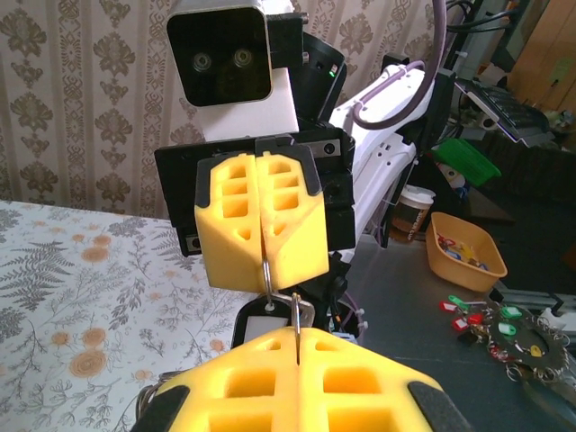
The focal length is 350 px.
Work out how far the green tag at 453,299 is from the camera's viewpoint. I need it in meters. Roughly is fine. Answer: 0.74 meters.
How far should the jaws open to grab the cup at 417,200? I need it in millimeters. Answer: 81 millimeters.
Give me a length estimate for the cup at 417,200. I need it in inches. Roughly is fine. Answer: 6 inches.
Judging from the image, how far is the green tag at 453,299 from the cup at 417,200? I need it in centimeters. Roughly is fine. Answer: 24 centimeters.
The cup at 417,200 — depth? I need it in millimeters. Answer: 845 millimeters.
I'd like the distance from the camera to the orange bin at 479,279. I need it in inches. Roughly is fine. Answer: 30 inches.
